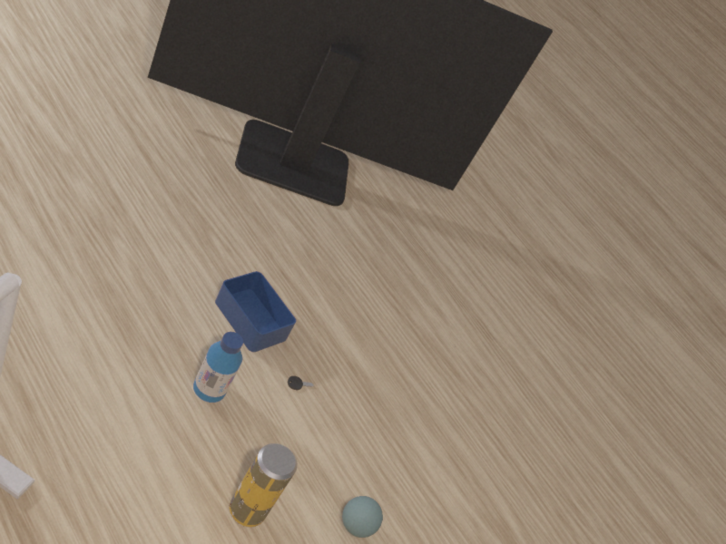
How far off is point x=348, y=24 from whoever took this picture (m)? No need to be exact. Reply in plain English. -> Somewhere near 1.6 meters.
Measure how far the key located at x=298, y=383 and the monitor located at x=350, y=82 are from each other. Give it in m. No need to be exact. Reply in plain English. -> About 0.6 meters, straight-line.
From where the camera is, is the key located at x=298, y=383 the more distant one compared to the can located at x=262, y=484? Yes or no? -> Yes
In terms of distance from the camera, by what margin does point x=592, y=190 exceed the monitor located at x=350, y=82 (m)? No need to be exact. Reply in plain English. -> Around 0.5 meters deeper.
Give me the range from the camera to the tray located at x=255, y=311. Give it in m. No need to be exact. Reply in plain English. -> 1.5 meters, roughly.
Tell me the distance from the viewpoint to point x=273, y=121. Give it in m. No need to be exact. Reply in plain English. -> It's 1.7 meters away.
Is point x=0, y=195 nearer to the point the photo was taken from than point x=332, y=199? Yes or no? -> Yes
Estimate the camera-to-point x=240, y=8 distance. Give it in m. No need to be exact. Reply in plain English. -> I'd say 1.6 meters.
